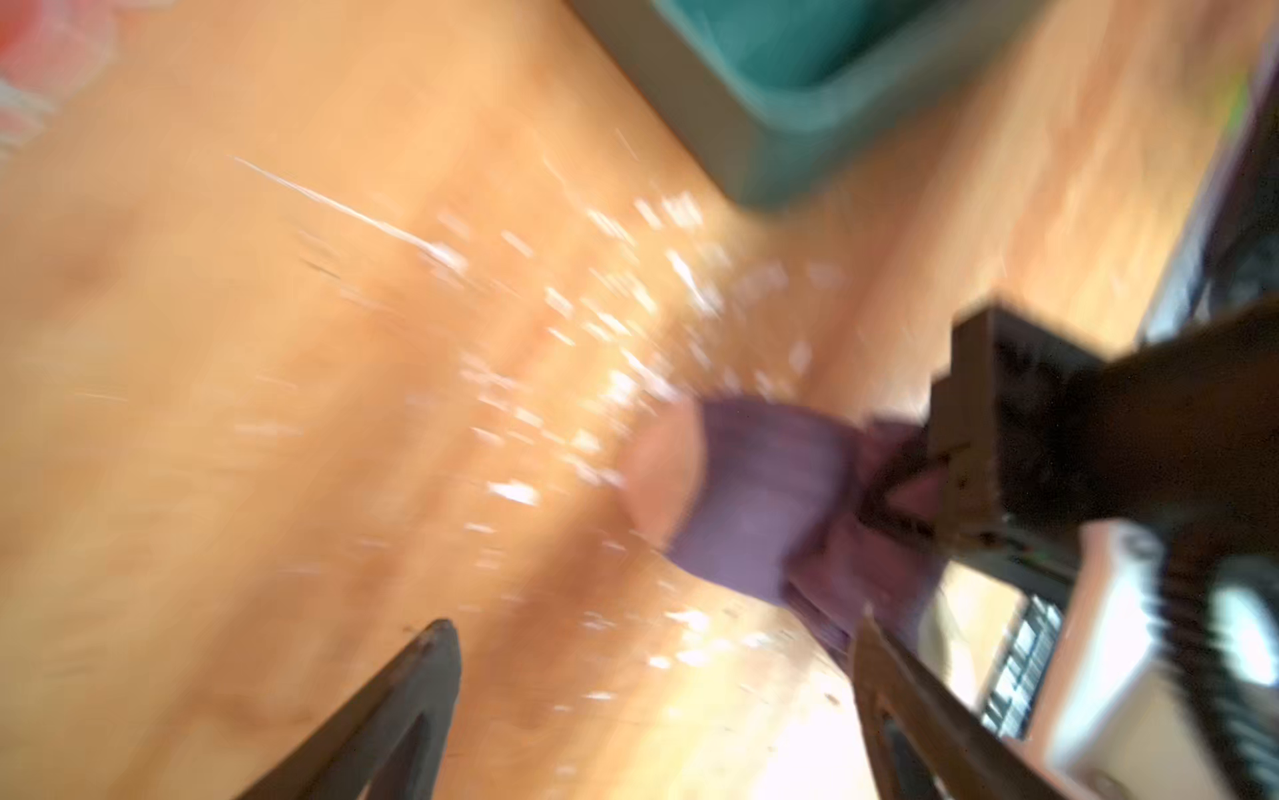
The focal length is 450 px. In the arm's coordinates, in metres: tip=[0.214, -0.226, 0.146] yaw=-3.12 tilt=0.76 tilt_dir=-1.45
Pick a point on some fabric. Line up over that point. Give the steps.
Fabric: pixel (775, 537)
Going straight down, the gripper lands at: (671, 578)
Error right in the picture ~ 0.049 m
Error up in the picture ~ 0.018 m
Picture right, in the arm's axes = (cos(yaw), sin(yaw)) = (cos(-3.12), sin(-3.12)) = (-1.000, -0.022)
Picture up, in the arm's axes = (-sin(yaw), cos(yaw)) = (0.022, -1.000)
Move = error right * picture right + error up * picture up = 0.049 * (-1.000, -0.022) + 0.018 * (0.022, -1.000) = (-0.049, -0.019) m
New position = tip + move = (0.214, -0.226) + (-0.049, -0.019) = (0.165, -0.245) m
Distance to move = sqrt((-0.049)**2 + (-0.019)**2) = 0.053 m
Lined up before the move (within 0.02 m)? 0.053 >= 0.02, so no
